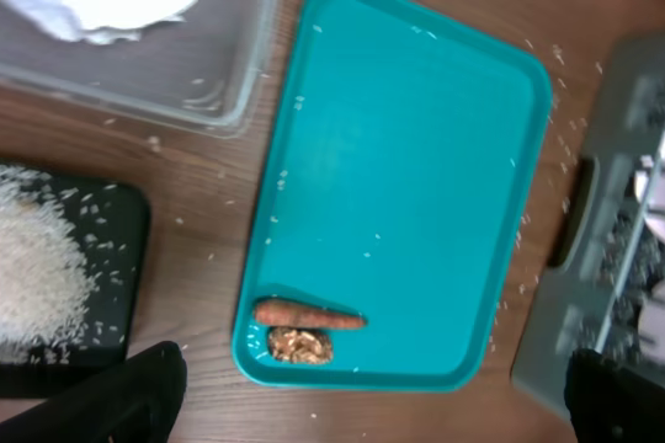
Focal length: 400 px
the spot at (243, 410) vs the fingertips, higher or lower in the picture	lower
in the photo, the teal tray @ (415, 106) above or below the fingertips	above
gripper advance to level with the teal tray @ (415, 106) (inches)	14.6
